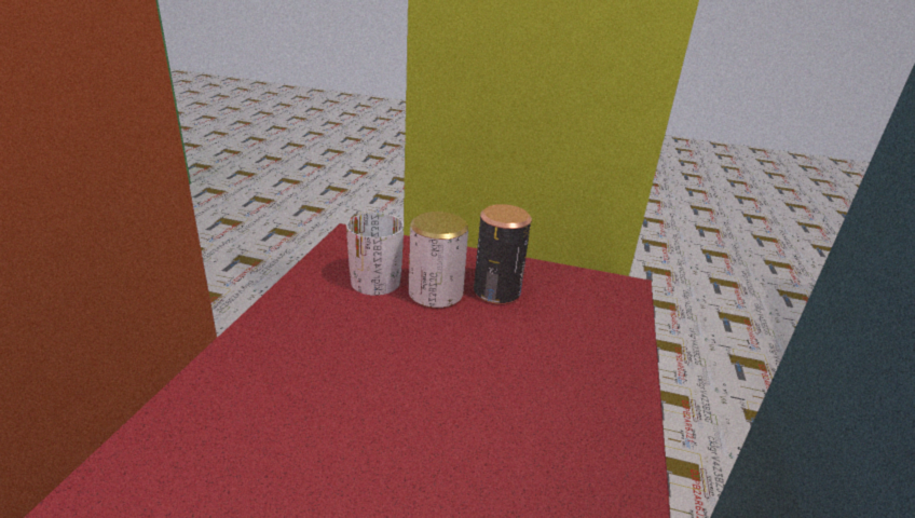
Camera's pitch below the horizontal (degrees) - 29 degrees
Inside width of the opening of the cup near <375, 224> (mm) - 72 millimeters
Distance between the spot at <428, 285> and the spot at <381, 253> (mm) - 75 millimeters
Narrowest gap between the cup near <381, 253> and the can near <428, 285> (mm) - 14 millimeters
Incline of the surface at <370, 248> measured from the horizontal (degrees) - 89 degrees
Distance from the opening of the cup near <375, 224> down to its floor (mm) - 86 millimeters
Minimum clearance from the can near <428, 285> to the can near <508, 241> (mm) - 16 millimeters
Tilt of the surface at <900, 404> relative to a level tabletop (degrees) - 90 degrees
